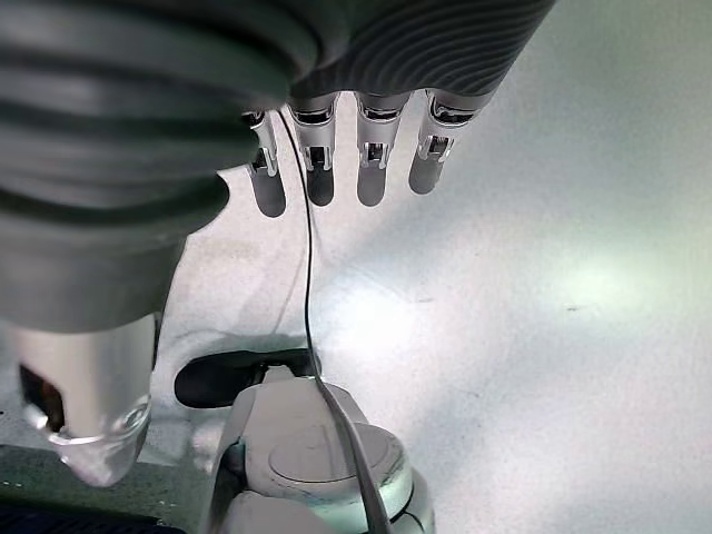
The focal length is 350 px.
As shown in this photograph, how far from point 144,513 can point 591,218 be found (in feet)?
2.790

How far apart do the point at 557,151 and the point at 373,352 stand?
0.483 m

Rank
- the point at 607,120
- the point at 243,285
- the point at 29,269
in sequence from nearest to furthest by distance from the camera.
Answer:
the point at 29,269, the point at 243,285, the point at 607,120

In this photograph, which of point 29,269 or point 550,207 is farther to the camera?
point 550,207

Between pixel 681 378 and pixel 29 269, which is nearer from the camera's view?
pixel 29 269

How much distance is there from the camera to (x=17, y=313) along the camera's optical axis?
55 mm

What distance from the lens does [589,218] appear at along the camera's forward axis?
634 millimetres

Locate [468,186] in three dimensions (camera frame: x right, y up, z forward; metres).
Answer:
(0.221, 0.164, 0.599)

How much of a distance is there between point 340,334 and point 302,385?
0.270 meters

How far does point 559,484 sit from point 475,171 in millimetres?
561

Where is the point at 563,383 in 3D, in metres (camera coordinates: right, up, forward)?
(0.390, -0.173, 0.615)

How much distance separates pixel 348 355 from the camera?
55.5 centimetres

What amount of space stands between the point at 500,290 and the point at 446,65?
0.586 meters

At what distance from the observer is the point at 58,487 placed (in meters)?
0.469

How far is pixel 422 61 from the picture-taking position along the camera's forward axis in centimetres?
7.2

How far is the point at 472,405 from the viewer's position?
0.591m

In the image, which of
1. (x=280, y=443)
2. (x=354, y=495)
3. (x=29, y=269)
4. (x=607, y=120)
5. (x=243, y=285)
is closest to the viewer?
(x=29, y=269)

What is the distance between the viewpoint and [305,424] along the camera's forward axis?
0.231 metres

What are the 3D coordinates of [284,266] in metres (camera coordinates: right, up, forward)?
(-0.084, 0.026, 0.544)

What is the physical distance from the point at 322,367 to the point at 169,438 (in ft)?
0.768

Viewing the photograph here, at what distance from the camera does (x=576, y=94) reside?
2.104 feet

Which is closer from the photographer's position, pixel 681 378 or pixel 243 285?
pixel 243 285

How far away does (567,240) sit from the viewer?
625mm
